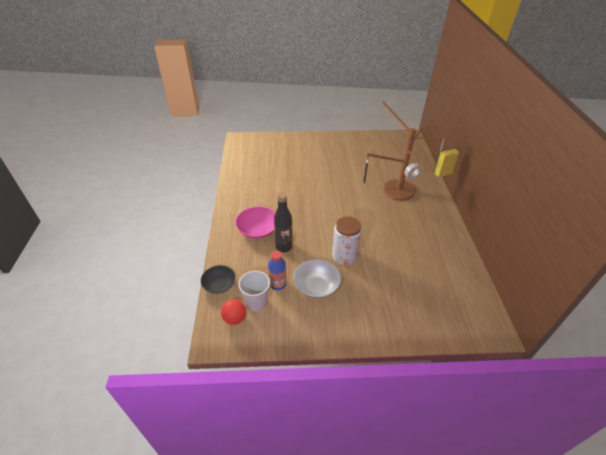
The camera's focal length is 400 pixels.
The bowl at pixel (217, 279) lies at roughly 1.27 m from the camera.
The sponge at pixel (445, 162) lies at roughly 1.44 m from the camera.
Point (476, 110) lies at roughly 1.36 m from the camera.
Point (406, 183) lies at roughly 1.62 m from the camera.
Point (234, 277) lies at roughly 1.25 m from the camera.
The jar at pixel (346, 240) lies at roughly 1.24 m from the camera.
